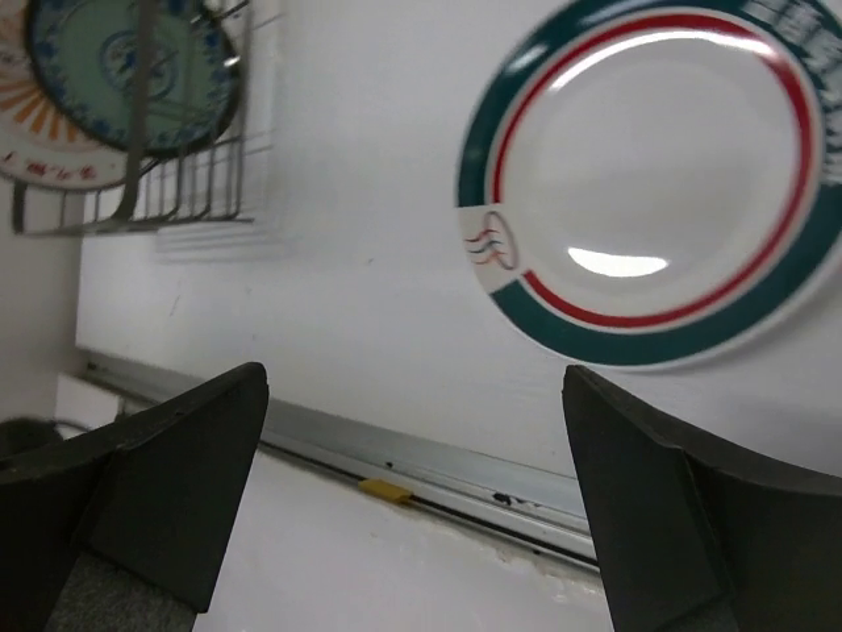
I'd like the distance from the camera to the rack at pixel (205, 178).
~18.9 in
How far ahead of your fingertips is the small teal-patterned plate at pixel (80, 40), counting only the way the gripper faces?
~12.7 in
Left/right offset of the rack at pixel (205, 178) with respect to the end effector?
8.2 in left
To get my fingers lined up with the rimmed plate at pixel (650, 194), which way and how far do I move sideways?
4.1 in right
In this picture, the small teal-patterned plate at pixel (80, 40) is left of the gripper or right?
Left
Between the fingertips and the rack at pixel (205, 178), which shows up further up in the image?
The rack at pixel (205, 178)
